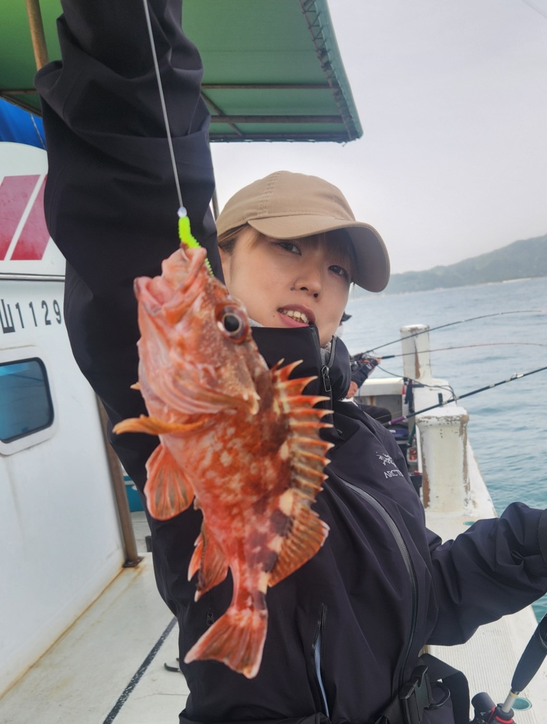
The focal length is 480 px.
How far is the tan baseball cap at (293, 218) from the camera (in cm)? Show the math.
Opposite edges: (220, 214), (390, 269)
Physical size ≈ 21.9 cm
Size in the image = sqrt((390 - 220)^2 + (269 - 214)^2) = 179 px
Depth = focal length * physical size / size in the image = 480 * 21.9 / 179 = 58.7 cm
